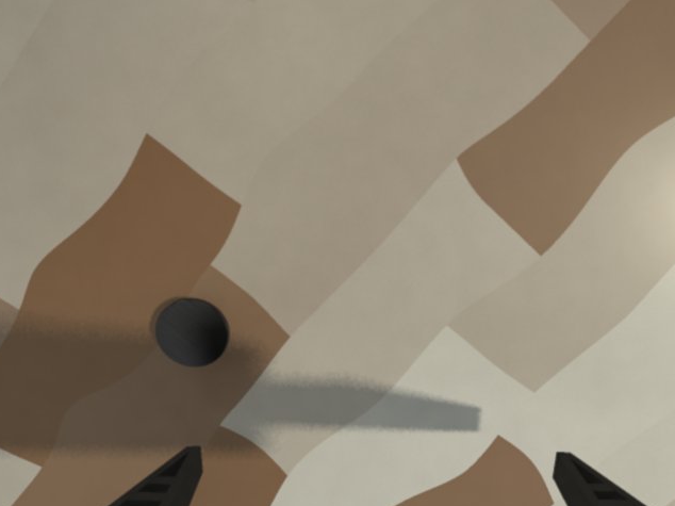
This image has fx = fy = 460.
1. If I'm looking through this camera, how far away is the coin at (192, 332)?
12.9 cm.
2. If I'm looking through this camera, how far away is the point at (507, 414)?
13.6 cm.
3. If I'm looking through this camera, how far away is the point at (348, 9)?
10.9 cm.
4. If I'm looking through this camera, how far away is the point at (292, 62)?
11.2 cm.
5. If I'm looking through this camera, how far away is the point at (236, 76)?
11.3 cm.
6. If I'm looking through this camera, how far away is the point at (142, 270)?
12.7 cm.
